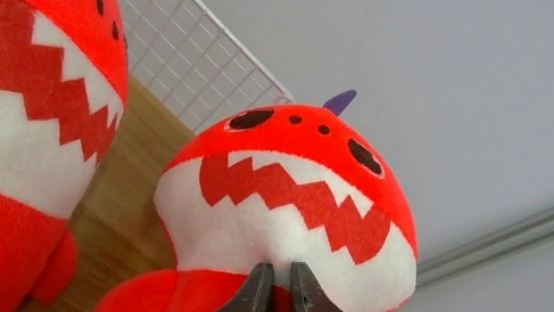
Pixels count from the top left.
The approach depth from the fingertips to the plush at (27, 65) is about 32mm.
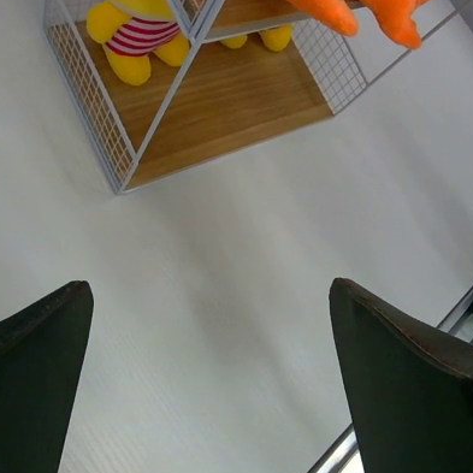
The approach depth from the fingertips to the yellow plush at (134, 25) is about 346mm.
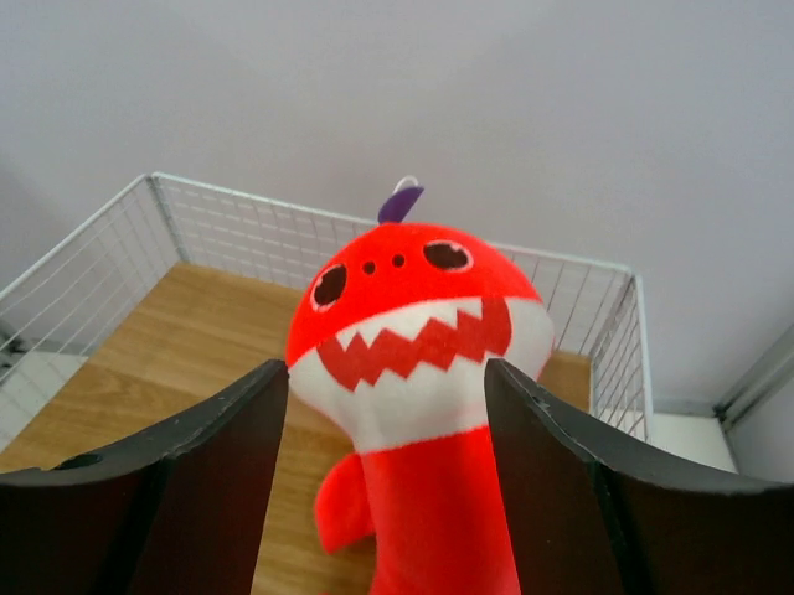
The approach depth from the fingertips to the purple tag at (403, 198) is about 119mm.
